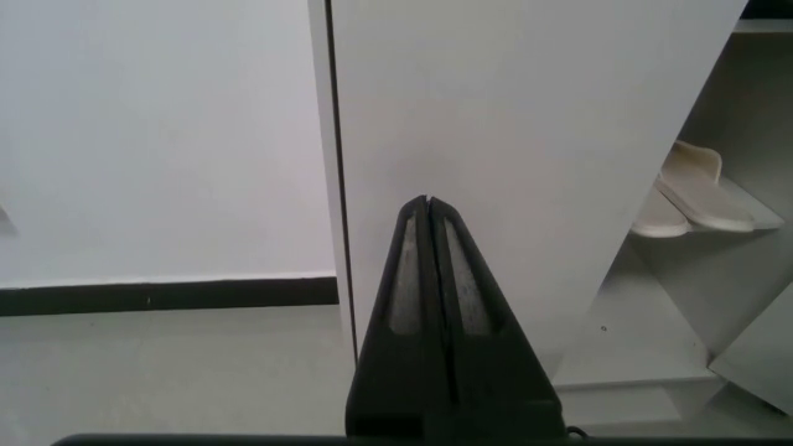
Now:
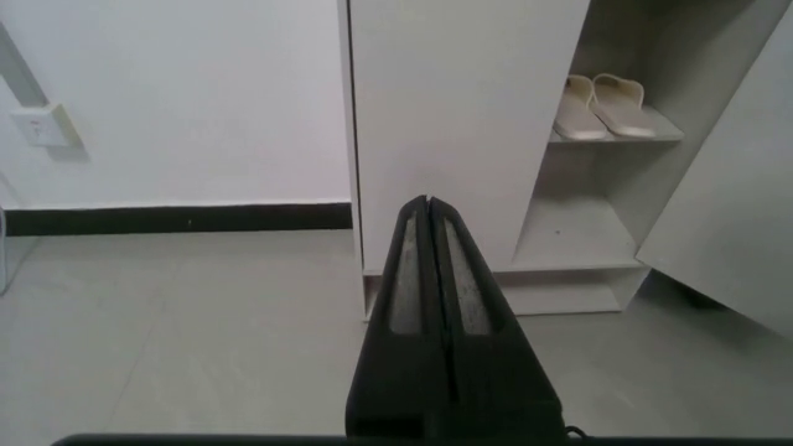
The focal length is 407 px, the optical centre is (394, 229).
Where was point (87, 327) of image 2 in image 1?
out of view
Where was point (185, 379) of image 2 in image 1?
out of view
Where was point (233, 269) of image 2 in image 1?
[198, 364]
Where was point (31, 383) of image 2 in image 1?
out of view
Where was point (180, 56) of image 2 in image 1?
[121, 112]
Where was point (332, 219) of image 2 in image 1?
[319, 294]
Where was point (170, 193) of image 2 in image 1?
[122, 268]
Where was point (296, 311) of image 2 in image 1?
[273, 426]
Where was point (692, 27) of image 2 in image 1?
out of view
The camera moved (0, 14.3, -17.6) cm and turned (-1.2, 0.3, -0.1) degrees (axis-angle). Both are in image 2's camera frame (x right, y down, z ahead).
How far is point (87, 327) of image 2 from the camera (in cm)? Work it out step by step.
Same point in image 1: out of view, so can't triangulate
Depth by eye ≈ 83.5 cm
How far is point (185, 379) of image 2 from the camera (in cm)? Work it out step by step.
Same point in image 1: out of view, so can't triangulate
Depth by eye ≈ 76.1 cm
